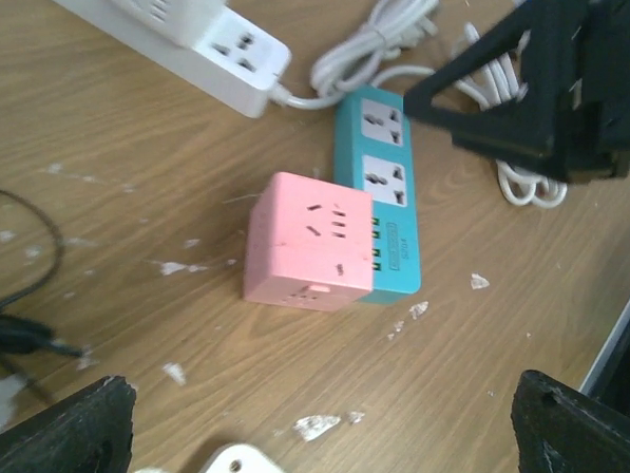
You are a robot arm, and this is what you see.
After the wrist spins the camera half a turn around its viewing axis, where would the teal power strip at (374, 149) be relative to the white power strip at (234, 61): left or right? left
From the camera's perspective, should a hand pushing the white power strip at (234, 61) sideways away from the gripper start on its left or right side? right
